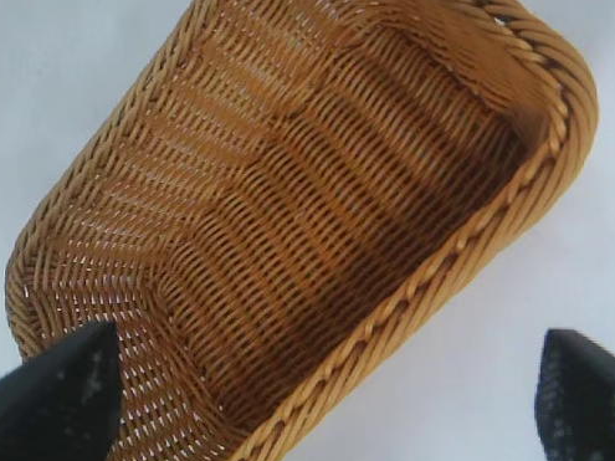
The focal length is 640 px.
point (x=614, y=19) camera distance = 0.281 meters
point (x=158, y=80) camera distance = 0.305 meters
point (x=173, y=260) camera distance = 0.391 meters
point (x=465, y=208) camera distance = 0.298 meters
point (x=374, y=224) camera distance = 0.325 meters
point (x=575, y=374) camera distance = 0.105 meters
